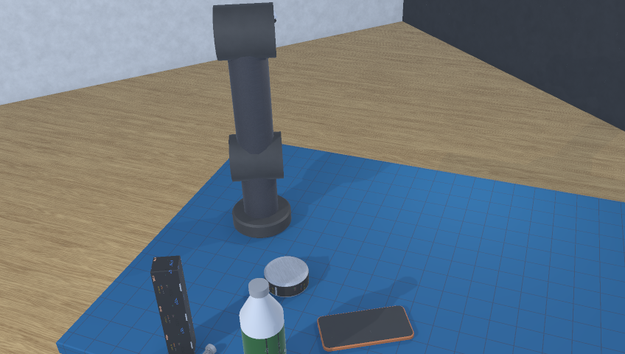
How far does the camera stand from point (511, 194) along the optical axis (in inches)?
55.55

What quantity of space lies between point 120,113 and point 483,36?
2.418m

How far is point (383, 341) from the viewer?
1044 mm

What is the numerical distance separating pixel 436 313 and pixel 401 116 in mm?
2525

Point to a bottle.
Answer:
(262, 321)

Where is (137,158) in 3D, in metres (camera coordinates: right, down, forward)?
(-0.921, -0.095, 3.211)

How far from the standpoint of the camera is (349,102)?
371.0 centimetres

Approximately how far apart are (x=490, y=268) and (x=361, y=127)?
2.279 m

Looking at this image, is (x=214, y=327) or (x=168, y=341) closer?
(x=168, y=341)

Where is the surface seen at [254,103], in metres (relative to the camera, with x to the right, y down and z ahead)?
(-0.108, -0.137, 1.144)

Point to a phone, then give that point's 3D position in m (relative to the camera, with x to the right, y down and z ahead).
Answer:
(364, 328), at (0.091, 0.265, 1.067)

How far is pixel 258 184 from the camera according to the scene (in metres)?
1.251

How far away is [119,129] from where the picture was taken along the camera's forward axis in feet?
11.459

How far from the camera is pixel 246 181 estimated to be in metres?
1.258

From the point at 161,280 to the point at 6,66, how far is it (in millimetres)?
3325

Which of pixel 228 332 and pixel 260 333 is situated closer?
pixel 260 333

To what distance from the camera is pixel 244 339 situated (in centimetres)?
93.3

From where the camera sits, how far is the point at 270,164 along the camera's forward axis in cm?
121.7
